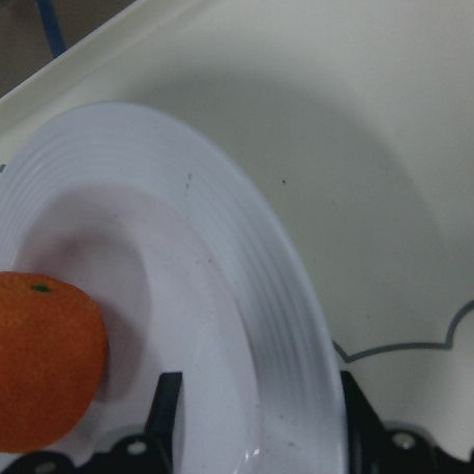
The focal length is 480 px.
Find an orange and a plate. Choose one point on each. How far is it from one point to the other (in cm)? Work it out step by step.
Orange: at (20, 347), depth ≈ 21.8 cm
Plate: at (118, 202), depth ≈ 23.1 cm
Gap across the image ≈ 7.9 cm
Depth gap = 23.1 - 21.8 = 1.3 cm
Total distance = √(gap across the image² + depth gap²) = √(7.9² + 1.3²) = 8.0 cm
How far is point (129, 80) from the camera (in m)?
0.233
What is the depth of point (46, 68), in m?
0.251
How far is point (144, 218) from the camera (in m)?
0.227
